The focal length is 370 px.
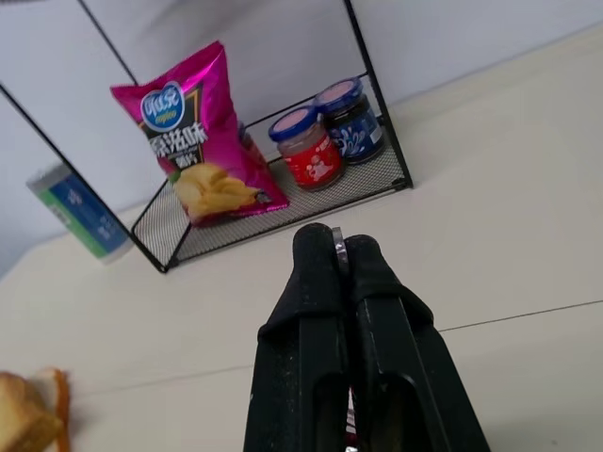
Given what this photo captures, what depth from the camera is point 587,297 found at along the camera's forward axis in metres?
0.202

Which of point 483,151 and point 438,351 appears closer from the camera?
point 438,351

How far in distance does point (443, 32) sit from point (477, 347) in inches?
17.18

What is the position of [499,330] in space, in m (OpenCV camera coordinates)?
(0.114, 0.059, 0.209)

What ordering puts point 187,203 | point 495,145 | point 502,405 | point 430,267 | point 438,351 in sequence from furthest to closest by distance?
point 187,203
point 495,145
point 430,267
point 502,405
point 438,351

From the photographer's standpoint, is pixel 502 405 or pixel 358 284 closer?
pixel 358 284

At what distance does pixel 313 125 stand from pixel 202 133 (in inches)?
4.49

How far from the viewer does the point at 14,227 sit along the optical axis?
76.2cm

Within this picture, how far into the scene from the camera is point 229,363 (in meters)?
0.277

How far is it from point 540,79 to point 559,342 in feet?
1.146

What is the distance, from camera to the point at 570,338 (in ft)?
0.623

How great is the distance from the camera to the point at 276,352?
6.4cm

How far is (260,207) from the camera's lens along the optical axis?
0.430 metres

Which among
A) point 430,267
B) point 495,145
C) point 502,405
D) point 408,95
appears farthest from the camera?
point 408,95

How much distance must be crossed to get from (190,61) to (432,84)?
333 millimetres

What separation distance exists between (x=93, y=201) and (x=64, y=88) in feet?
0.698

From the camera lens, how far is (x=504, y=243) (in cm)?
25.6

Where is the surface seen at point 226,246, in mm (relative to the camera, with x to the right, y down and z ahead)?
(-78, 22, 413)

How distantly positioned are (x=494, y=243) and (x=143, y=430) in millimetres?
281

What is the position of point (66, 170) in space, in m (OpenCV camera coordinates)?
(-0.300, -0.073, 0.479)

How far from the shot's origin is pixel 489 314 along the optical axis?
0.219 metres

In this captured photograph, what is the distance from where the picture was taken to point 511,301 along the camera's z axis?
220 mm

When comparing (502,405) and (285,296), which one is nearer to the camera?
(285,296)
